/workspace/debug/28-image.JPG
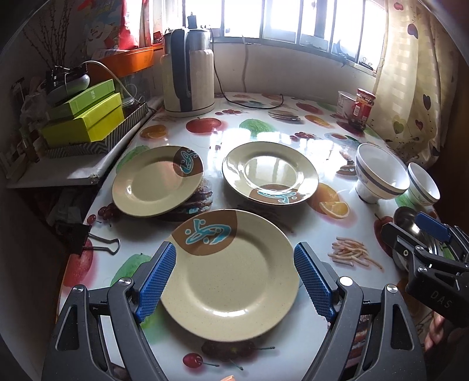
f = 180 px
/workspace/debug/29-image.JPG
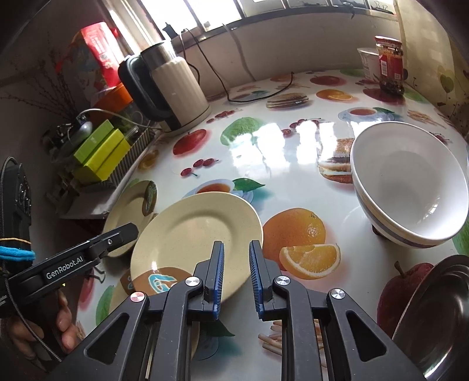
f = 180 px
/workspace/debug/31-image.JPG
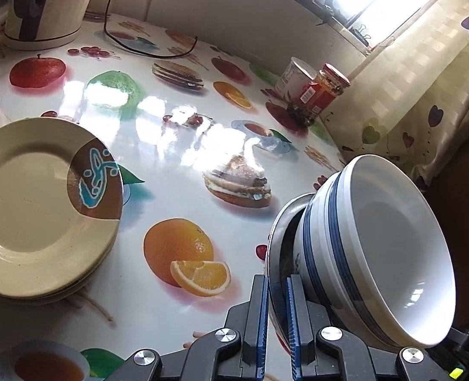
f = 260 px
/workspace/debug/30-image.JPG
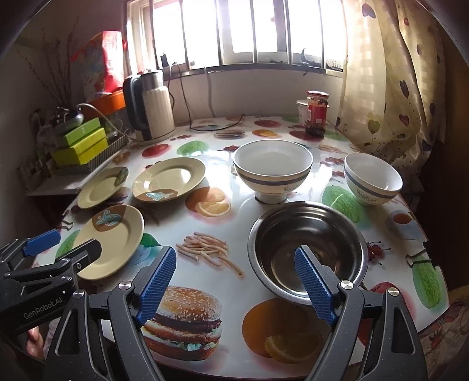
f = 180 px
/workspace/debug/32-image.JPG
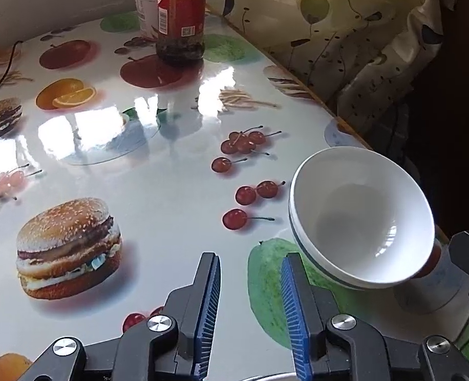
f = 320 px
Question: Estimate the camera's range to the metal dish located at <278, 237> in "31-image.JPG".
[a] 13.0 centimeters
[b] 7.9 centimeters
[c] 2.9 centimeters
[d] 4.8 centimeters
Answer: a

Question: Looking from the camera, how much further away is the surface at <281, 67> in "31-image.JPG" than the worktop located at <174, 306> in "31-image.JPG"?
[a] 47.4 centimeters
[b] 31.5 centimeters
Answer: a

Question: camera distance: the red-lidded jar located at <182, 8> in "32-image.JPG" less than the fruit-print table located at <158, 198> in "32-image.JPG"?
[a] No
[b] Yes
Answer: a

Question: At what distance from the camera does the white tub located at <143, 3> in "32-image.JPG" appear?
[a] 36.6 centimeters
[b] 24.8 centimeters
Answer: a

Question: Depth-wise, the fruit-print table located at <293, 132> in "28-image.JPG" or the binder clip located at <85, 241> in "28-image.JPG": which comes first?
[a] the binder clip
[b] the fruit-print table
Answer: a

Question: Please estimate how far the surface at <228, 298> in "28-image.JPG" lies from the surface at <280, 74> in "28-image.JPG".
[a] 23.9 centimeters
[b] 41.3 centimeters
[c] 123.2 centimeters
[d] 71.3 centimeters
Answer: d

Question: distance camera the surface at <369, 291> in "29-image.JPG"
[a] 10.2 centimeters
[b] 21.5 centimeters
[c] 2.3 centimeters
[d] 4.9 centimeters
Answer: a

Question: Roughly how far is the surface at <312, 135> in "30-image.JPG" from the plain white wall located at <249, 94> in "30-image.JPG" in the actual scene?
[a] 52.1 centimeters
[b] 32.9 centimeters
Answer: b

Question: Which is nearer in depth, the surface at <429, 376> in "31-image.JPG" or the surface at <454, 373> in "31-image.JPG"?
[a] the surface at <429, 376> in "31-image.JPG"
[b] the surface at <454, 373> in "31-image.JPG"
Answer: a

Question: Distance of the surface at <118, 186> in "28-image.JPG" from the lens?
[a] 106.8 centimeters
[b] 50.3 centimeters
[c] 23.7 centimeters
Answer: c

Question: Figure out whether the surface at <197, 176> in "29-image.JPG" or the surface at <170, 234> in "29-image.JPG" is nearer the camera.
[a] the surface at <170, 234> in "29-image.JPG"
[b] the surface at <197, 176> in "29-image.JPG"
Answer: a

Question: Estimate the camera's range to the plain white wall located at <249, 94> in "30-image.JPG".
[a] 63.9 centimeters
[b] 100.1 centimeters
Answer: a

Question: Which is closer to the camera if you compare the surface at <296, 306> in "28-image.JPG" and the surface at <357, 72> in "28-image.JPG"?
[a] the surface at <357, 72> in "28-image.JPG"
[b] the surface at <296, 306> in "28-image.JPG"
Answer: b

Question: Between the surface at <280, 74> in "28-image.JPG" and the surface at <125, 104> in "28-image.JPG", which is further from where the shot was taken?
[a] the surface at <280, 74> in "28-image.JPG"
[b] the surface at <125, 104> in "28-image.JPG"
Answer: a

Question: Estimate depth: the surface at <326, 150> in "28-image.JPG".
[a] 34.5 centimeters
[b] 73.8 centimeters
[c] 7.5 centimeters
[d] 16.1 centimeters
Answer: a

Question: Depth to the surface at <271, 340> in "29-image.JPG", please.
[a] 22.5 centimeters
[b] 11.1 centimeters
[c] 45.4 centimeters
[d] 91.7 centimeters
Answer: b

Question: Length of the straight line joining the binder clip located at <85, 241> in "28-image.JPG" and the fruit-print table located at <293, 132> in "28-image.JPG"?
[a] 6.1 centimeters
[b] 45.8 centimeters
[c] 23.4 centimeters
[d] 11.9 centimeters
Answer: b

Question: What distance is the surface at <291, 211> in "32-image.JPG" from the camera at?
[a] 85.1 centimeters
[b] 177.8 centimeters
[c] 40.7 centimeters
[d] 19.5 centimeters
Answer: d

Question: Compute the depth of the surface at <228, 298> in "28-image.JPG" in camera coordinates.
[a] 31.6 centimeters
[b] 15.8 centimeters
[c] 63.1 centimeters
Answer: b

